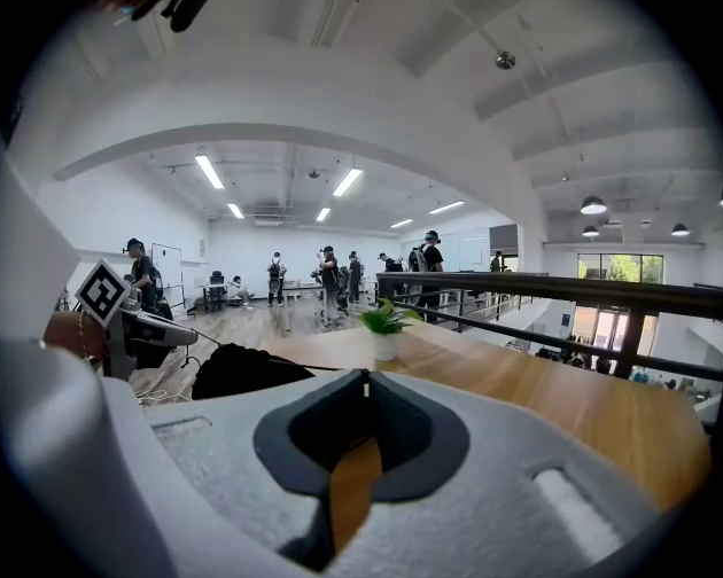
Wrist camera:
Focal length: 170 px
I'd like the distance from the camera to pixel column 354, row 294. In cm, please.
That's 510.2 centimetres.
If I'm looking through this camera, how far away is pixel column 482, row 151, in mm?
1941 millimetres.
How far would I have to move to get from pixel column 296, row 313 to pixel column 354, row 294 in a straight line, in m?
Estimated: 1.761 metres.
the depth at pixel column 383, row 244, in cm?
Somewhere near 610.9 centimetres.
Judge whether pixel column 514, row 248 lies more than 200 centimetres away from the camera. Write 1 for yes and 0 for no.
1
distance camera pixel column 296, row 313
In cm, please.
Close to 408.1 centimetres.
